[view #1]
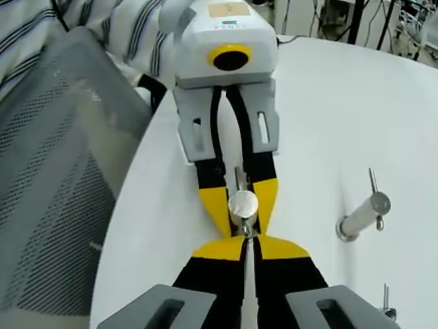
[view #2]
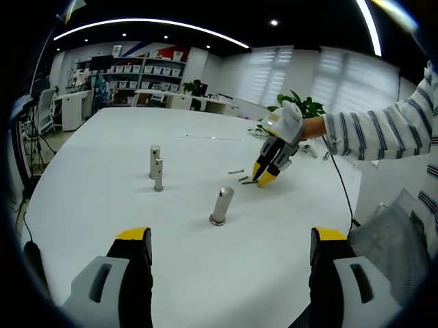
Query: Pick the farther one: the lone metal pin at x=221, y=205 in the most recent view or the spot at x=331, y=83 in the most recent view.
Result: spot at x=331, y=83 in the most recent view
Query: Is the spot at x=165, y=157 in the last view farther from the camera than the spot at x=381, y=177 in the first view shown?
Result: Yes.
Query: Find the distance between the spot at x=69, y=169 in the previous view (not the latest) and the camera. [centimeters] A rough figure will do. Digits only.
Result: 21
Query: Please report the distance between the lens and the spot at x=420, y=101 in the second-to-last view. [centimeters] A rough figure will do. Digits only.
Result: 26
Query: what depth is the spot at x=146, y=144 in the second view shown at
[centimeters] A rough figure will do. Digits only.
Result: 38
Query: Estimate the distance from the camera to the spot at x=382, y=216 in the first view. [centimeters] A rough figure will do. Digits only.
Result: 12
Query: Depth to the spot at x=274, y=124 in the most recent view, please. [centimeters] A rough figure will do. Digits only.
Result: 26
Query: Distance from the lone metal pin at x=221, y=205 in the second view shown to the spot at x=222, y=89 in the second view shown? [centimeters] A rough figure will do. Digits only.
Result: 513
